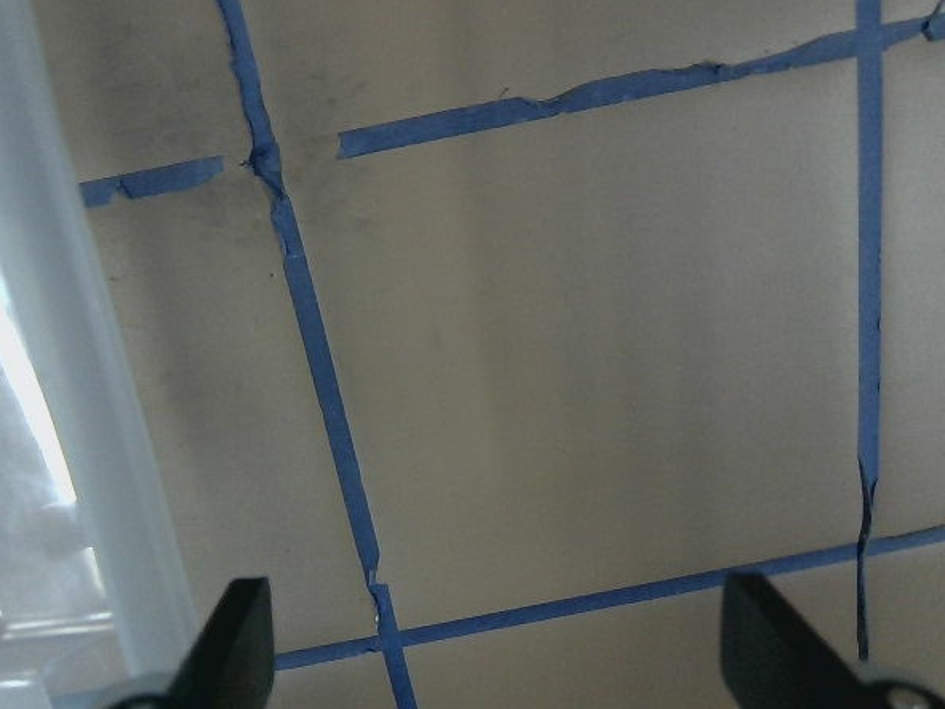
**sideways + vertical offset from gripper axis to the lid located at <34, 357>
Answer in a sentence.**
The sideways and vertical offset from the gripper's axis to the lid located at <34, 357> is 183mm to the left and 30mm up.

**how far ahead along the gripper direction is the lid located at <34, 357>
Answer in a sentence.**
The forward offset of the lid located at <34, 357> from the gripper's fingertips along the tool axis is 157mm.

